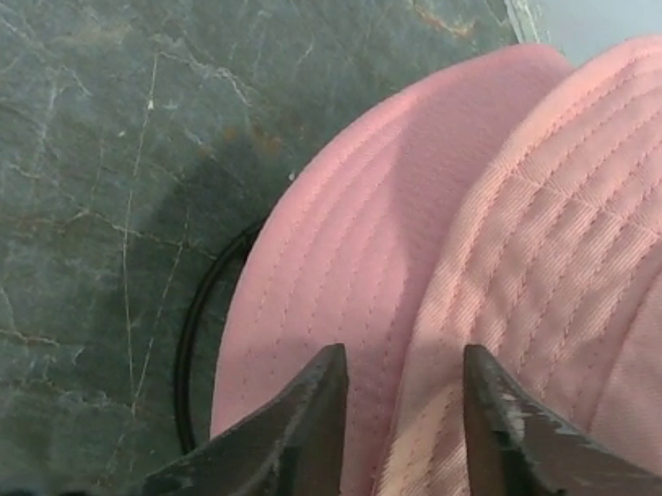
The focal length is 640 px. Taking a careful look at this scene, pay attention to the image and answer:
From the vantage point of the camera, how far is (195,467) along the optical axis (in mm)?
83

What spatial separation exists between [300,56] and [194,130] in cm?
7.3

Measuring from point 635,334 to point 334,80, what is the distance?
0.736ft

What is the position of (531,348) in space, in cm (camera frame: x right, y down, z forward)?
(4.3, 2.2, 13.1)

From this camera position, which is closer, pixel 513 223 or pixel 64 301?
pixel 513 223

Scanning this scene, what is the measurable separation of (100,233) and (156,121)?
47 millimetres

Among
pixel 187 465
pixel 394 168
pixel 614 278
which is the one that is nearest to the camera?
pixel 187 465

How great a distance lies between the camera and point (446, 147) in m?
0.162

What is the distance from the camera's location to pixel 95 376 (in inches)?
8.44

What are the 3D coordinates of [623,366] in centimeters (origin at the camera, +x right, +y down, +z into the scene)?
(5.8, 2.4, 12.0)

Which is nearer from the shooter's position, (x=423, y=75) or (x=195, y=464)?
(x=195, y=464)

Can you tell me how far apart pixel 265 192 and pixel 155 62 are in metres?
0.067

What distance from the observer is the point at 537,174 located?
0.140 m

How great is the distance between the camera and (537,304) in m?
0.132

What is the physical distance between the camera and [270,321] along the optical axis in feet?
0.496

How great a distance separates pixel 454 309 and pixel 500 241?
1.8 centimetres

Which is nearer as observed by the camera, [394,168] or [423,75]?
[394,168]

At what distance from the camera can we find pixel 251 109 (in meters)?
0.272

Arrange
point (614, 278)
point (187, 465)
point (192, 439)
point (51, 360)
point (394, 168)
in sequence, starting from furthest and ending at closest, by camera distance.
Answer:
1. point (192, 439)
2. point (51, 360)
3. point (394, 168)
4. point (614, 278)
5. point (187, 465)

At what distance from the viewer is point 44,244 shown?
205 mm

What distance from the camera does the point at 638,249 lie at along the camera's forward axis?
5.02 inches

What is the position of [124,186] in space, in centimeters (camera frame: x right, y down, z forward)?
(-6.9, -2.1, 22.6)

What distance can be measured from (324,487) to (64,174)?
0.466 ft
